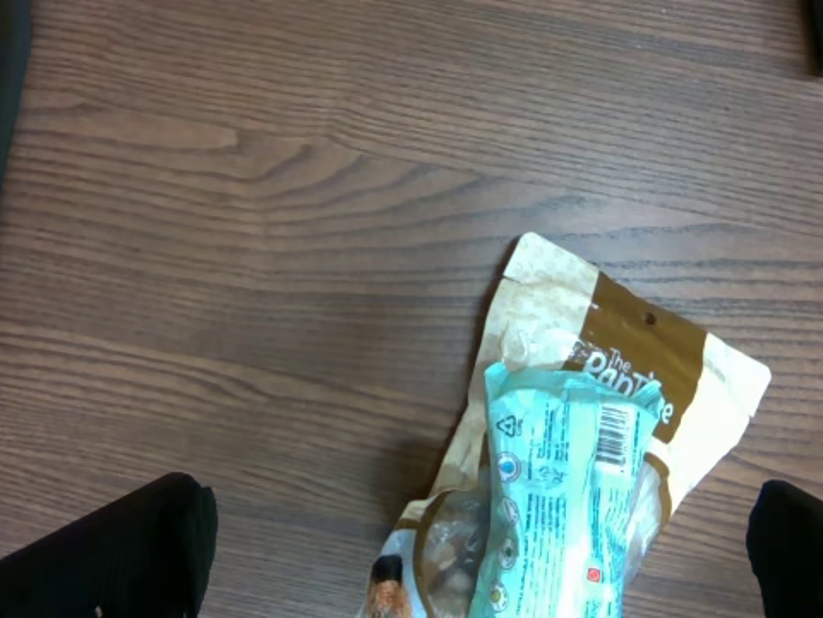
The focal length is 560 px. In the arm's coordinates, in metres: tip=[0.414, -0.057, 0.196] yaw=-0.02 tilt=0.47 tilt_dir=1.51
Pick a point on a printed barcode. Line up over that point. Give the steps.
Printed barcode: pixel (616, 419)
Going straight down, the gripper lands at: (461, 379)
Gap right in the image: about 0.067 m
Gap up in the image: about -0.011 m
Image right, in the arm's axes = (cos(yaw), sin(yaw)) = (cos(-0.02), sin(-0.02)) = (1.000, -0.020)
Image up, in the arm's axes = (-sin(yaw), cos(yaw)) = (0.020, 1.000)
Move = gap right * image right + gap up * image up = 0.067 * (1.000, -0.020) + (-0.011) * (0.020, 1.000) = (0.067, -0.012) m
Goal = tip + move = (0.414, -0.057) + (0.067, -0.012) = (0.481, -0.069) m
Length of the move = sqrt(0.067^2 + (-0.012)^2) = 0.068 m
Lined up before moving (within 0.02 m)? 0.068 >= 0.02, so no
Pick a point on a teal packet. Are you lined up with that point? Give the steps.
Teal packet: pixel (570, 430)
Going straight down, the gripper lands at: (461, 379)
Gap right in the image: about 0.046 m
Gap up in the image: about -0.015 m
Image right, in the arm's axes = (cos(yaw), sin(yaw)) = (cos(-0.02), sin(-0.02)) = (1.000, -0.020)
Image up, in the arm's axes = (-sin(yaw), cos(yaw)) = (0.020, 1.000)
Move = gap right * image right + gap up * image up = 0.046 * (1.000, -0.020) + (-0.015) * (0.020, 1.000) = (0.046, -0.016) m
Goal = tip + move = (0.414, -0.057) + (0.046, -0.016) = (0.460, -0.073) m
Length of the move = sqrt(0.046^2 + (-0.016)^2) = 0.049 m
Lined up (within 0.02 m)? 0.049 >= 0.02, so no
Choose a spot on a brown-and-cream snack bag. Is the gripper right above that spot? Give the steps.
Brown-and-cream snack bag: pixel (570, 323)
Going straight down, the gripper lands at: (461, 379)
Gap right in the image: about 0.049 m
Gap up in the image: about 0.031 m
Image right, in the arm's axes = (cos(yaw), sin(yaw)) = (cos(-0.02), sin(-0.02)) = (1.000, -0.020)
Image up, in the arm's axes = (-sin(yaw), cos(yaw)) = (0.020, 1.000)
Move = gap right * image right + gap up * image up = 0.049 * (1.000, -0.020) + 0.031 * (0.020, 1.000) = (0.050, 0.030) m
Goal = tip + move = (0.414, -0.057) + (0.050, 0.030) = (0.464, -0.027) m
Length of the move = sqrt(0.050^2 + 0.030^2) = 0.058 m
Lined up (within 0.02 m)? 0.058 >= 0.02, so no
